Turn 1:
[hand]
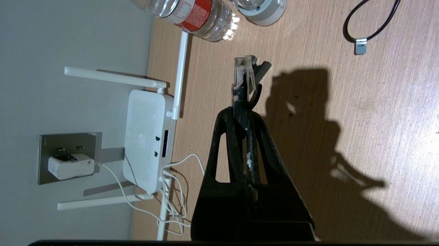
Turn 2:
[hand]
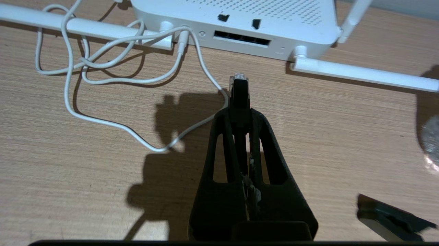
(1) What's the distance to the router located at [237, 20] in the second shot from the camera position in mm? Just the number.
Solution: 201
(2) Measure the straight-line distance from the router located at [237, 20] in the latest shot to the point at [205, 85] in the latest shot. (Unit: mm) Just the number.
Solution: 66
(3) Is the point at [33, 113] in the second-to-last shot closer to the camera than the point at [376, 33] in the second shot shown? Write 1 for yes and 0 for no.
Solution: 0
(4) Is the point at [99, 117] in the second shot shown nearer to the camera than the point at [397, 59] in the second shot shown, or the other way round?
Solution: point at [99, 117] in the second shot shown
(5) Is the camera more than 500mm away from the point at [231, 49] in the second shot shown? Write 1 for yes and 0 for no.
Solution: 0
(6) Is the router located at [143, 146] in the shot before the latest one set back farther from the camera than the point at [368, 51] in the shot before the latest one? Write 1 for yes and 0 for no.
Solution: 1
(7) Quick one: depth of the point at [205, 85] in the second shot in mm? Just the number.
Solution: 215
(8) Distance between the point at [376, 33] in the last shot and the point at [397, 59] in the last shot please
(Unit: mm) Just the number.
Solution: 42
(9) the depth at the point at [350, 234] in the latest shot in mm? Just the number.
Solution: 185
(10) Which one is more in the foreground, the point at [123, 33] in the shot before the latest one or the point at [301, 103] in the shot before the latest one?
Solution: point at [301, 103] in the shot before the latest one
